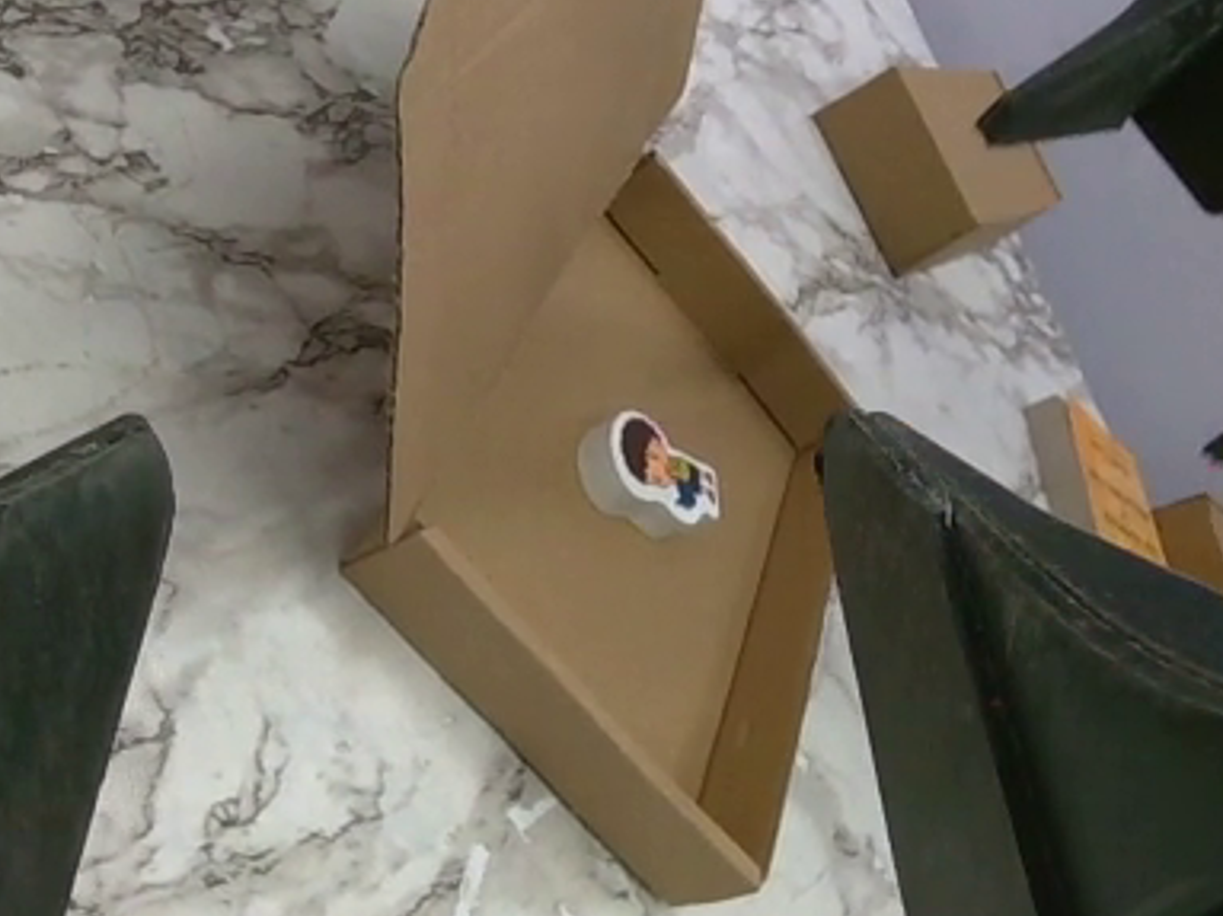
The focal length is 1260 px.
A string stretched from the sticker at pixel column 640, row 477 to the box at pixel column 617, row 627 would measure 4.5 cm.
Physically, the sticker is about 4.7 cm in length.
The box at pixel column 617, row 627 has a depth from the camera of 36.5 cm.
